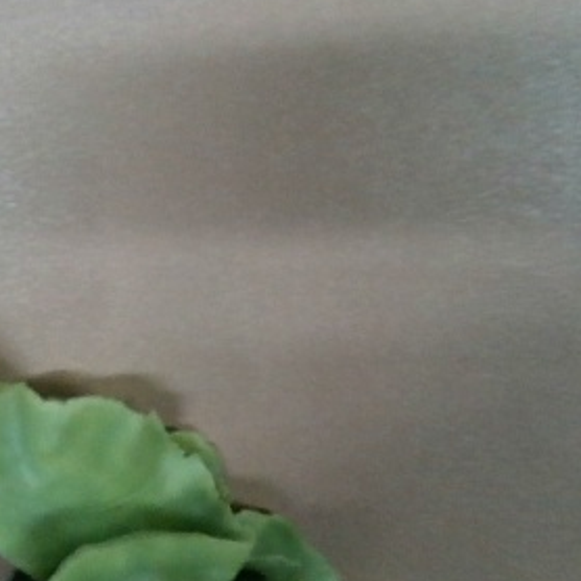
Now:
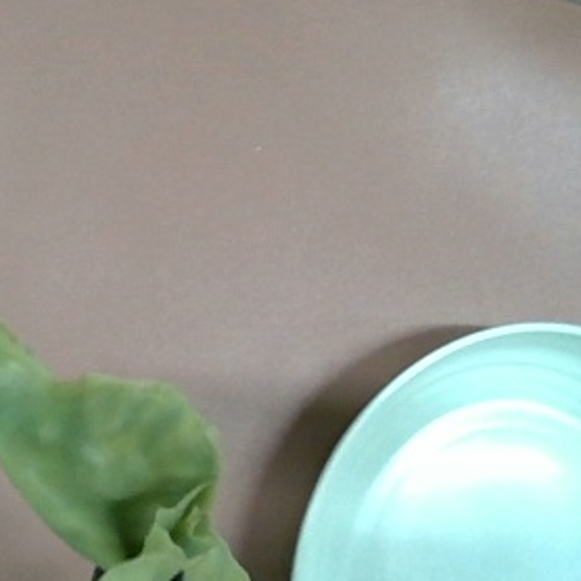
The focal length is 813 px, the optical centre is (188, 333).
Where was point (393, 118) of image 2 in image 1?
out of view
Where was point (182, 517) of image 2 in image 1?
moved
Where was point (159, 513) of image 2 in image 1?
moved
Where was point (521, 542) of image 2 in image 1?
out of view
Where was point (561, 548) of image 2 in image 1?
out of view
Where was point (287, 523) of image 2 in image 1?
out of view
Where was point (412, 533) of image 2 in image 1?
out of view
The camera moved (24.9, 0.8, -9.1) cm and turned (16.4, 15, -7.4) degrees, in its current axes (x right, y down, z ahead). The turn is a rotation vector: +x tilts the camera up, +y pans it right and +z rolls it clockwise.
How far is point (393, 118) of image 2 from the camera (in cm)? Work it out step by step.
Same point in image 1: out of view, so can't triangulate
Depth by eye ≈ 31.8 cm
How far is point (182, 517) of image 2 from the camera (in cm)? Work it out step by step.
Same point in image 1: it moved, so can't triangulate
Depth by eye ≈ 15.3 cm
